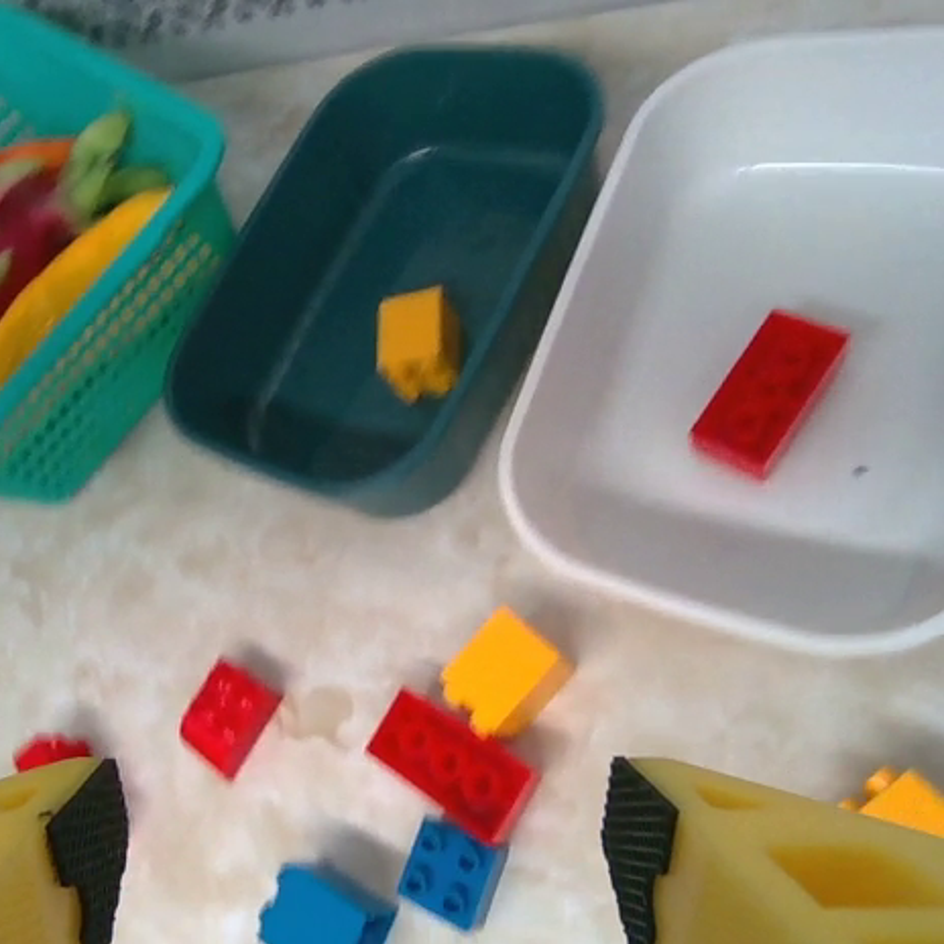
Operator: which way should the gripper go, right or left, to line up with the blue brick at <450, 875>?
Options: right | left
Robot: right
Operator: Should the blue brick at <450, 875> go down or up in the frame in order to reach the yellow brick at <509, 672>?
Options: down | up
Robot: up
Operator: Would you say my fingertips are to the left of the yellow brick at <509, 672>?
Options: Yes | No
Robot: Yes
